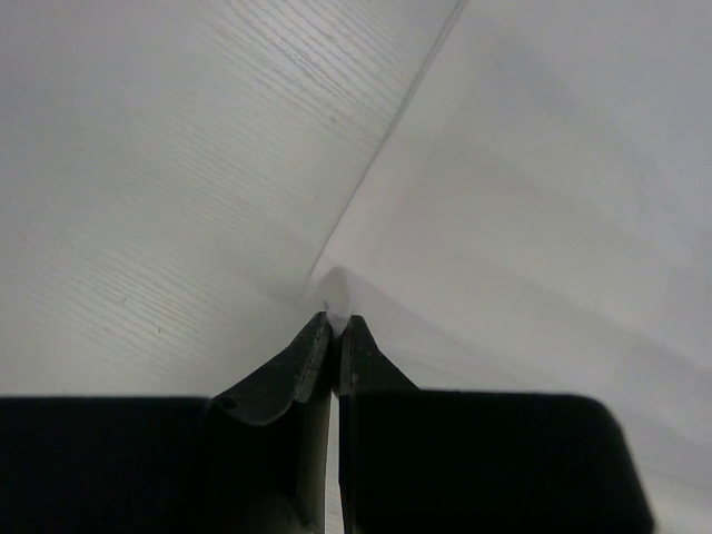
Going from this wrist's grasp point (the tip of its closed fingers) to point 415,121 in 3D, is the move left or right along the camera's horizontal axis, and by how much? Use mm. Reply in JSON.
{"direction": "right", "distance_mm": 40}

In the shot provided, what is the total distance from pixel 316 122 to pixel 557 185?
14.8cm

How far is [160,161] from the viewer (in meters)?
0.219

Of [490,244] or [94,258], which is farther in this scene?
[490,244]

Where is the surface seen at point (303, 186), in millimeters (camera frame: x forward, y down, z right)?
(234, -47, -26)

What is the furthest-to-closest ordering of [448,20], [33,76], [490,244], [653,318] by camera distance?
1. [653,318]
2. [490,244]
3. [448,20]
4. [33,76]

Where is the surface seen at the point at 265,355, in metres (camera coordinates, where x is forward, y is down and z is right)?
(0.252, 0.047, -0.050)

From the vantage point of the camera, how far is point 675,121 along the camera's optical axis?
263mm

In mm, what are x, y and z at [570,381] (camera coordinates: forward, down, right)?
(291, 72, 147)

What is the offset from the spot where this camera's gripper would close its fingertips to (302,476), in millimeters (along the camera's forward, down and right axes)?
(-92, 10, -1)

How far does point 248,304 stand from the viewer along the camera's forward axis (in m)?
0.243

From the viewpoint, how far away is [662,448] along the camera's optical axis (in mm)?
318

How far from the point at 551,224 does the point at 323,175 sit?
0.142m

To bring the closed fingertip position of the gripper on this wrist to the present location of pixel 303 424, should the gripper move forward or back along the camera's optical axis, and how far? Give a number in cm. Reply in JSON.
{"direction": "back", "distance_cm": 9.4}

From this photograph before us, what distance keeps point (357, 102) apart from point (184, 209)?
0.107 meters

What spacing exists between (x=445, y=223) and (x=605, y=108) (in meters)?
0.117

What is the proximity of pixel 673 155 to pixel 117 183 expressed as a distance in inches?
12.75

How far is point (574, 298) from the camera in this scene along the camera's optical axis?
10.92 inches

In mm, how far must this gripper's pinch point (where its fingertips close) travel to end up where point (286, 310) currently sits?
104

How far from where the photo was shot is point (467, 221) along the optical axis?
0.254 m

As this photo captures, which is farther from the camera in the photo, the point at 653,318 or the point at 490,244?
the point at 653,318

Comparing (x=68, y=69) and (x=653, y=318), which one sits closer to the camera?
(x=68, y=69)

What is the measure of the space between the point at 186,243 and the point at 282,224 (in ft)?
0.169

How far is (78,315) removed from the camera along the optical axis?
22.9cm

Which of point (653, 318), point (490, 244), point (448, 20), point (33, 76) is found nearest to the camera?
point (33, 76)

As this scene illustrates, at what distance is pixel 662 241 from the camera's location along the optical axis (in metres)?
0.279

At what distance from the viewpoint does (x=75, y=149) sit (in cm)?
21.2
